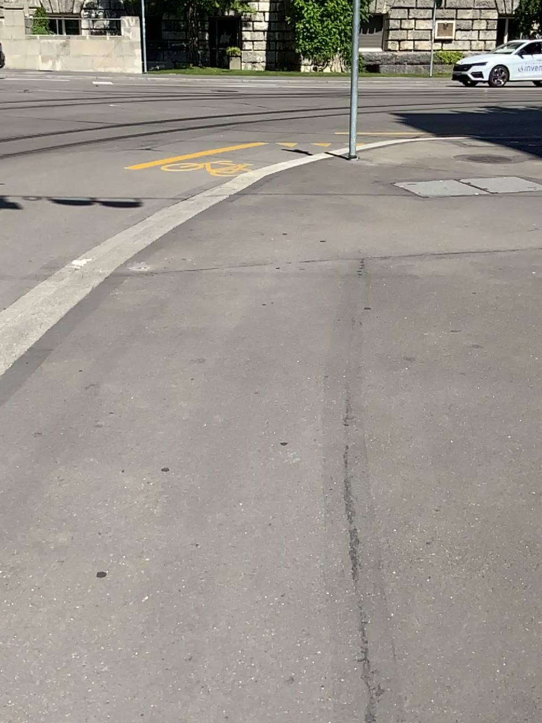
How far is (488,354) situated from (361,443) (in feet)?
3.56

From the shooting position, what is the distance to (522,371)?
3887 millimetres

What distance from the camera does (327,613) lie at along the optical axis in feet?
7.69

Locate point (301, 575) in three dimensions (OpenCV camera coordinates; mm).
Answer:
(85, 586, 2502)

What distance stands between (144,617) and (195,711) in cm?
37

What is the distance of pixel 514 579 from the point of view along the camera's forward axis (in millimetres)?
2477

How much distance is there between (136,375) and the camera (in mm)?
3858

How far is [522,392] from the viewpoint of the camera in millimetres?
3679

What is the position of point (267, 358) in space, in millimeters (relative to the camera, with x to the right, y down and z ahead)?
(-14, -14, 4033)

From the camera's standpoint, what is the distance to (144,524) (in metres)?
2.75

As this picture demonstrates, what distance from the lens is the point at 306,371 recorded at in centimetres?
389

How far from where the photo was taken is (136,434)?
3.33 metres

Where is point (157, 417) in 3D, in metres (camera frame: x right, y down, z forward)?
(-0.43, 0.22, 3.46)

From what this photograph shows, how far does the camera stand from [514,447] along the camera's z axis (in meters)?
3.24

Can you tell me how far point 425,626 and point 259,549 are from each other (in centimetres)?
55
